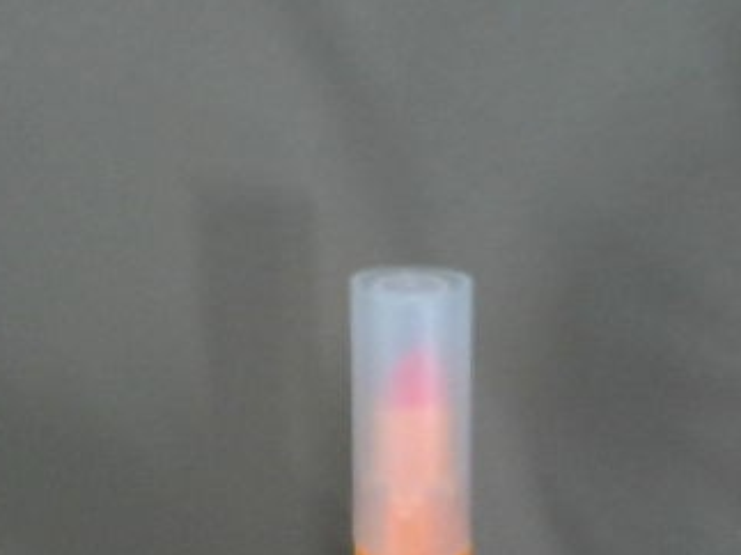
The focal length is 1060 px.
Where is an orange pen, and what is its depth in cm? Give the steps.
Location: (411, 313)
Edge pixels: (354, 488), (469, 488)
Apparent size = 469 - 354 = 115 px
Real size ~ 1.5 cm
Depth = focal length * real size / apparent size = 1060 * 1.5 / 115 = 13.8 cm
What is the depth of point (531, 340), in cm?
19.6
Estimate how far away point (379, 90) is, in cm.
18.9
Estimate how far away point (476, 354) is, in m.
0.196
